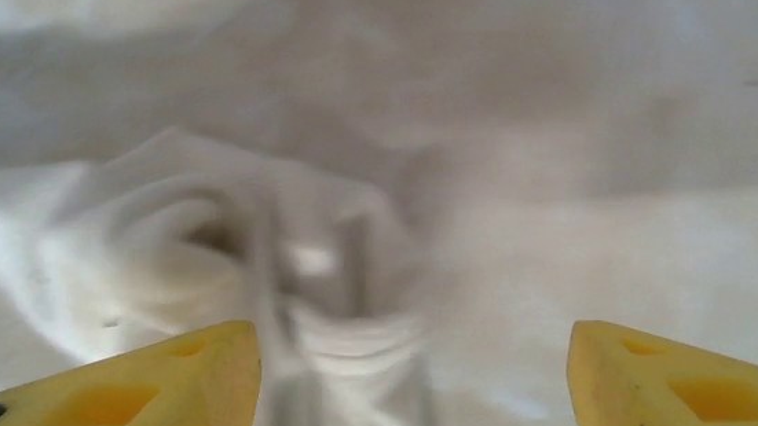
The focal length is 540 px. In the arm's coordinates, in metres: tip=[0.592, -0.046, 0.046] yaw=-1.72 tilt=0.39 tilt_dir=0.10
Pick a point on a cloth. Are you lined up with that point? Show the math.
Cloth: at (413, 338)
Going straight down, the gripper lands at: (426, 286)
Error right in the picture ≈ -0.003 m
Error up in the picture ≈ -0.014 m
Picture right, in the arm's axes = (cos(yaw), sin(yaw)) = (cos(-1.72), sin(-1.72)) = (-0.149, -0.989)
Picture up, in the arm's axes = (-sin(yaw), cos(yaw)) = (0.989, -0.149)
Move = error right × picture right + error up × picture up = -0.003 × (-0.149, -0.989) + (-0.014) × (0.989, -0.149) = (-0.013, 0.005) m
Goal = tip + move = (0.592, -0.046) + (-0.013, 0.005) = (0.579, -0.041) m
Distance to move = √((-0.013)² + 0.005²) = 0.014 m
Lined up (within 0.02 m)? 0.014 < 0.02, so yes
